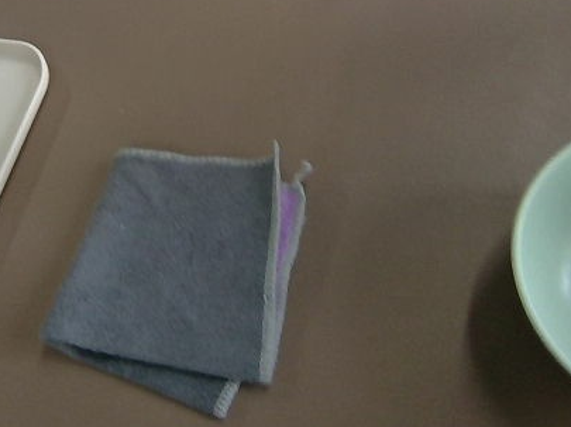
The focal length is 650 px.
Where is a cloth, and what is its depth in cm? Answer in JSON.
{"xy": [171, 302], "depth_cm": 35.3}
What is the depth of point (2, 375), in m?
0.372
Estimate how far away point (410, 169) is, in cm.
36.0
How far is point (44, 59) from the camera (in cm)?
47.0
